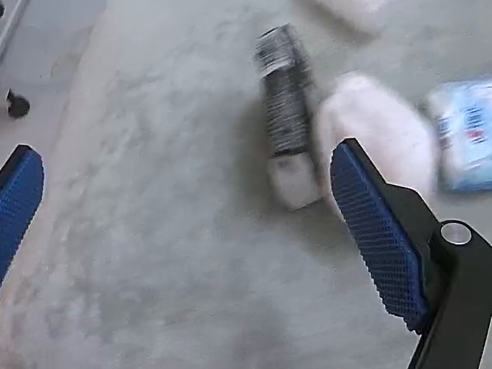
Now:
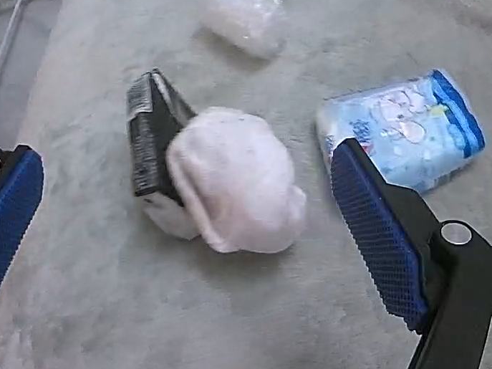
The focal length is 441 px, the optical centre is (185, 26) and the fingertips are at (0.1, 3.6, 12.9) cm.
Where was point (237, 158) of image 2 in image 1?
[393, 126]
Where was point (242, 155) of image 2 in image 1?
[397, 124]
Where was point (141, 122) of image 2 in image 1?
[282, 78]
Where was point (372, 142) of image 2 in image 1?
[483, 128]
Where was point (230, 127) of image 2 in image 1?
[382, 94]
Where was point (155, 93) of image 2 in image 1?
[292, 50]
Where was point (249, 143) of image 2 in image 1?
[400, 113]
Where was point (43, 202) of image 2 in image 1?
[115, 160]
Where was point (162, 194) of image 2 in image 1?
[306, 156]
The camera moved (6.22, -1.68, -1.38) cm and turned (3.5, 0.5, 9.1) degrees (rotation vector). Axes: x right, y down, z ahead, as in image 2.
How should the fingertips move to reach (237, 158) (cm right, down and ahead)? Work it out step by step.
Match in image 1: (393, 126)
Lens distortion: too large to triangulate
Depth ≈ 16.2 cm
Right of the camera ≈ 2.0 cm
Down from the camera ≈ 5.1 cm
From the fingertips = (right, down, depth) - fingertips = (2.0, 5.1, 16.2) - (0.1, 3.6, 12.9) = (1.9, 1.5, 3.3) cm
Would closing now pinch that exact spot? no
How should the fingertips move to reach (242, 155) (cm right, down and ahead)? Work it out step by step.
Match in image 1: (397, 124)
Lens distortion: too large to triangulate
Depth ≈ 16.3 cm
Right of the camera ≈ 2.2 cm
Down from the camera ≈ 5.0 cm
From the fingertips = (right, down, depth) - fingertips = (2.2, 5.0, 16.3) - (0.1, 3.6, 12.9) = (2.1, 1.4, 3.4) cm
Would closing now pinch that exact spot? no
